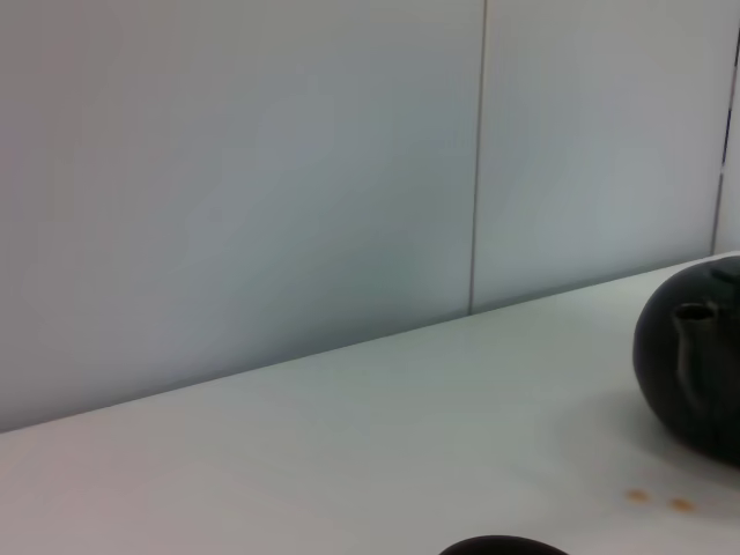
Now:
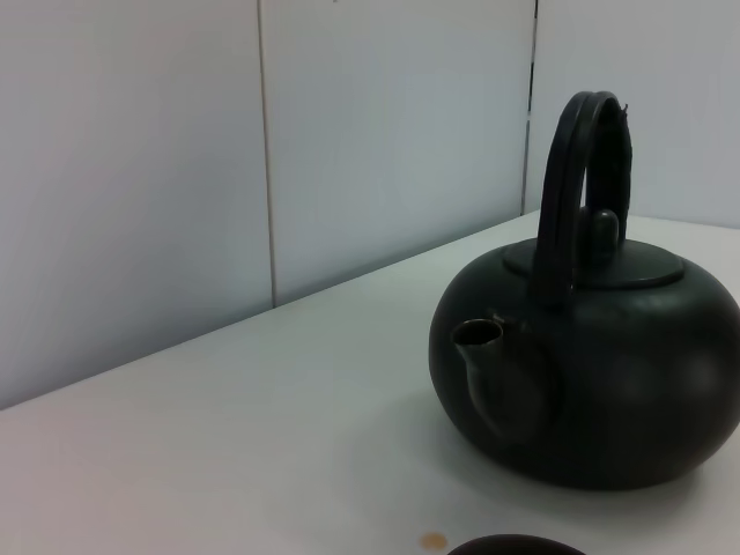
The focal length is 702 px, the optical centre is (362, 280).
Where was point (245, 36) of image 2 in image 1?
[471, 79]
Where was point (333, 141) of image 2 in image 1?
[536, 172]
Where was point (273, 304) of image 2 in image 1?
[469, 312]
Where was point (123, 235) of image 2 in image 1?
[361, 239]
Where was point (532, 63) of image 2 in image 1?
[731, 107]
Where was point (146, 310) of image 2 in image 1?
[372, 304]
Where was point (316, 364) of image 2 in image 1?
[517, 361]
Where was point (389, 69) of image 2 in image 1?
[591, 109]
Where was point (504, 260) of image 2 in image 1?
[712, 269]
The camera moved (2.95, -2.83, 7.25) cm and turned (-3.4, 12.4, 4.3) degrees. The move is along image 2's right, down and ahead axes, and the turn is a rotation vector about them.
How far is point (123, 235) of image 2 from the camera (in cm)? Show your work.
In image 1: (361, 239)
Lens distortion: small
Without the rotation = (361, 239) rotated by (3.4, -12.4, -4.3) degrees = (201, 201)
Shift in x = 201 - 123 = 78 px
Pixels from centre = 201 - 362 = -161 px
Depth = (focal length × move right - pixels from centre × move ahead) / shift = (702 × 2.95 - (-161) × 7.25) / 78 = (2070.9 - (-1167.25)) / 78 = 3238.15 / 78 = 41.5 cm
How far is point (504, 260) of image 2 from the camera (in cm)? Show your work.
In image 1: (712, 269)
Lens distortion: small
Without the rotation = (712, 269) rotated by (3.4, -12.4, -4.3) degrees = (536, 211)
Shift in y = 211 - 260 = -49 px
Pixels from centre = 211 - 280 = -69 px
Depth = (focal length × move down - pixels from centre × move ahead) / shift = (702 × (-2.83) - (-69) × 7.25) / (-49) = (-1986.66 - (-500.25)) / (-49) = -1486.41 / (-49) = 30.3 cm
